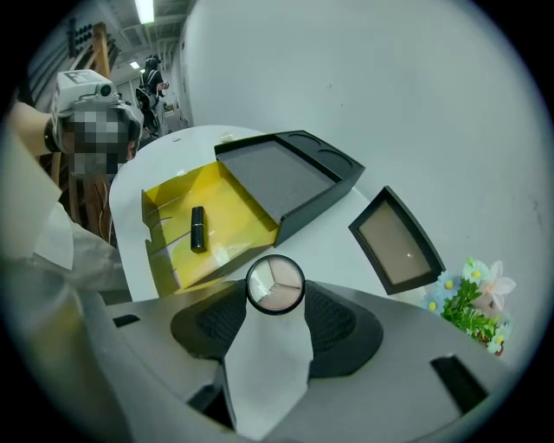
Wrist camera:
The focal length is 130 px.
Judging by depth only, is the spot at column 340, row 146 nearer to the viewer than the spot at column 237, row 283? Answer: No
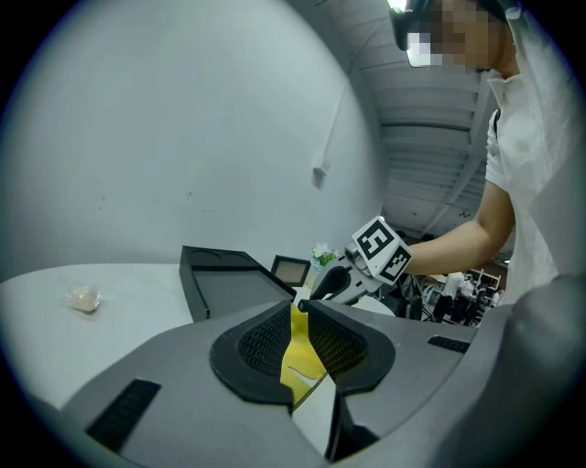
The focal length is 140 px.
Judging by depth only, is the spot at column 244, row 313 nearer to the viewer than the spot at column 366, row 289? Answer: Yes
